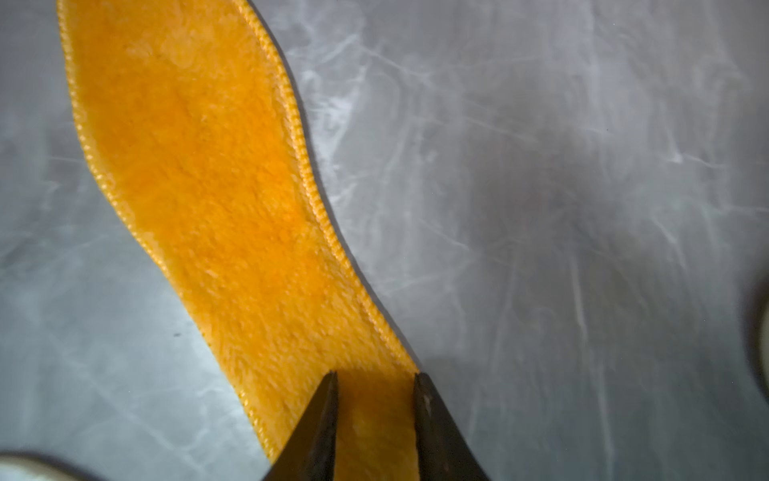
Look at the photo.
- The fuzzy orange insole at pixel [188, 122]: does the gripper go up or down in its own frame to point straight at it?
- You'd move up.
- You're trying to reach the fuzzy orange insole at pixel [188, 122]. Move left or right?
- The fuzzy orange insole at pixel [188, 122]? left.
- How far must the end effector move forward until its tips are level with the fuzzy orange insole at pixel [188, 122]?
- Around 1.9 in to go.
